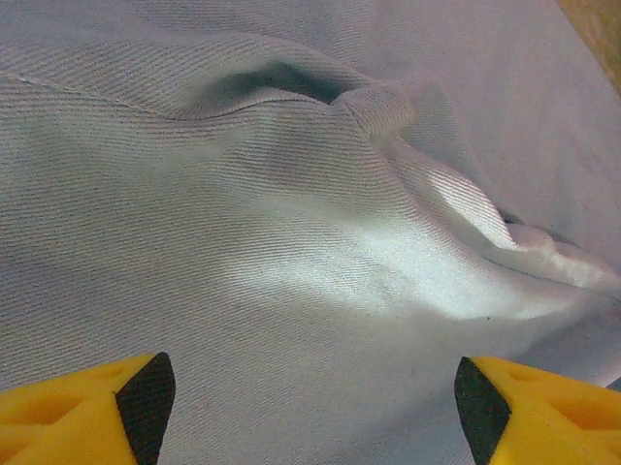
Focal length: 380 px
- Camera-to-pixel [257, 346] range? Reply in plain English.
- From the lens, pixel [257, 346] is about 16.0 cm away.
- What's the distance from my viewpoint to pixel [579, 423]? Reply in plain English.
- The camera is separated from pixel [579, 423] by 6.9 cm.
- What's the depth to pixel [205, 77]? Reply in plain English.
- Pixel [205, 77] has a depth from the camera of 11.8 cm.
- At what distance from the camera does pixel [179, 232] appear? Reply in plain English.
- Pixel [179, 232] is at a depth of 14.5 cm.
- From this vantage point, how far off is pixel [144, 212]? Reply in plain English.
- From where the picture was taken, pixel [144, 212] is about 13.8 cm away.
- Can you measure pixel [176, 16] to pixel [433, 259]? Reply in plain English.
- The direct distance between pixel [176, 16] and pixel [433, 259] works out to 14.4 cm.
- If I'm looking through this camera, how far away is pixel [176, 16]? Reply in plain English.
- The range from the camera to pixel [176, 16] is 14.8 cm.
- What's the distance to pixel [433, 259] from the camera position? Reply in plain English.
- Pixel [433, 259] lies at roughly 16.5 cm from the camera.
